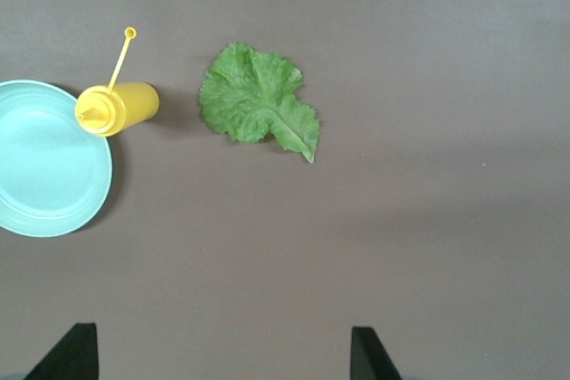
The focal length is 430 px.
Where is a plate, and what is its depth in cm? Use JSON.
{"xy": [34, 171], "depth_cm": 55.6}
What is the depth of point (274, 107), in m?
0.525
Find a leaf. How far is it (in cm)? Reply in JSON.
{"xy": [249, 103], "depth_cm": 52.9}
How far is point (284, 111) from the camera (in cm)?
52.7
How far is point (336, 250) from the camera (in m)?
0.580
